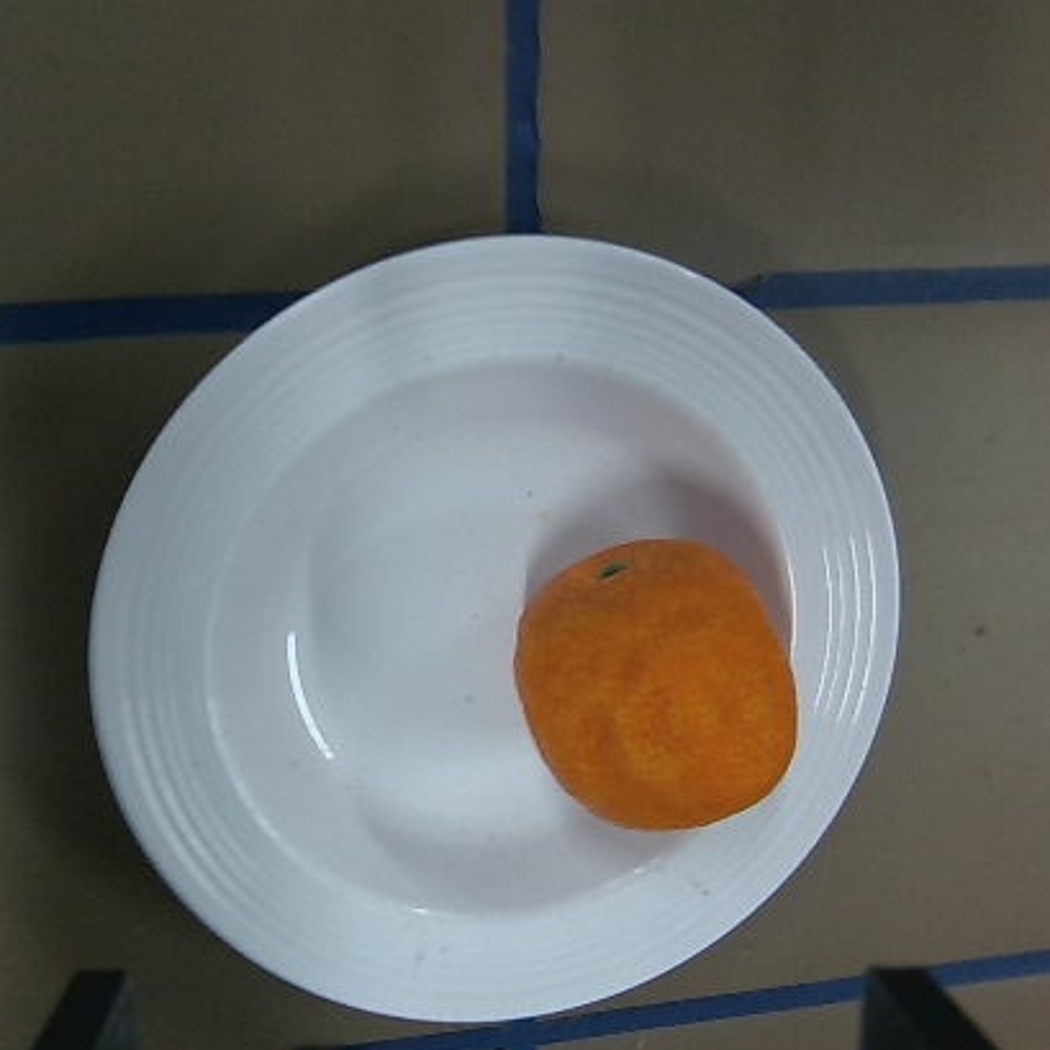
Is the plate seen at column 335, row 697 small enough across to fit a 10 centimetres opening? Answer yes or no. No.
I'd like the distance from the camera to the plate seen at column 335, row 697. About 0.358 metres.
